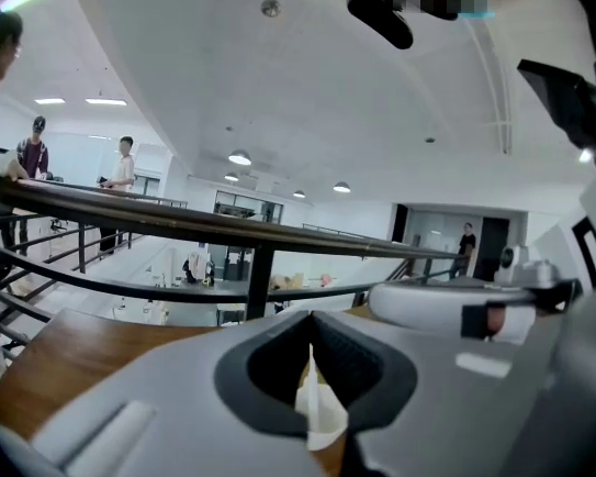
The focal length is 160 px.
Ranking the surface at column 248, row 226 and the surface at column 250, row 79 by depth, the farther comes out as the surface at column 250, row 79.
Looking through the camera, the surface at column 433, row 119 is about 2.19m away.
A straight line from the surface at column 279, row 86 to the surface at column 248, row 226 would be 3.44m long.
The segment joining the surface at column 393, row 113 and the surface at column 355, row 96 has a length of 0.88m.
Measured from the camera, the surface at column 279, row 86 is 2.39m away.
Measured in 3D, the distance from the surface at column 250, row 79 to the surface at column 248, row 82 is 0.11m.
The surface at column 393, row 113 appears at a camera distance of 2.48m.
